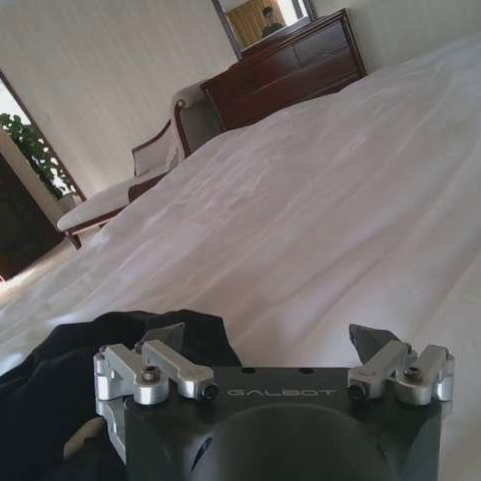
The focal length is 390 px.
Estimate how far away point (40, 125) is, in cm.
412.6
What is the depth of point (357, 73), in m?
2.69
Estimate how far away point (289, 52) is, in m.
2.74
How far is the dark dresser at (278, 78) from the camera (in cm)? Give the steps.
Actual size ≈ 112.0 cm
Endpoints: (215, 109), (355, 41)
Size in pixels = √((355 − 215)² + (109 − 41)²) = 156 px
Depth = focal length × actual size / size in pixels = 390 × 112.0 / 156 = 280.0 cm
